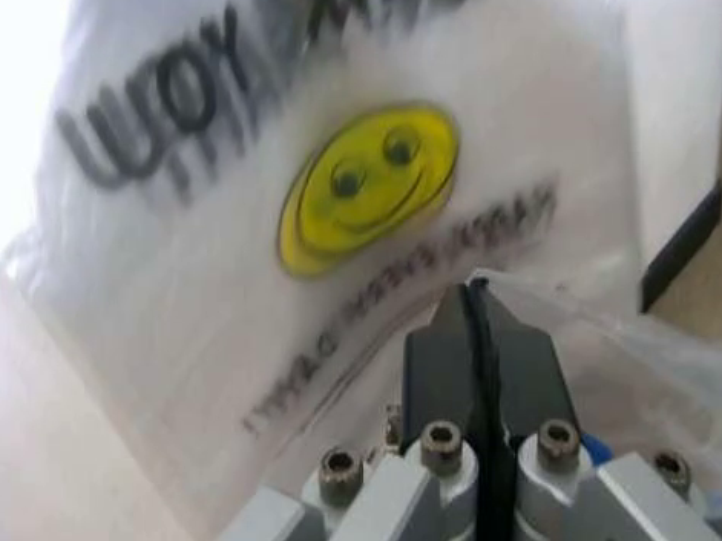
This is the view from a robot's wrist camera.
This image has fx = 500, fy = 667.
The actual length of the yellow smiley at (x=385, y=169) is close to 11.4 cm.
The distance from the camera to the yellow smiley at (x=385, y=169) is 30.6 cm.
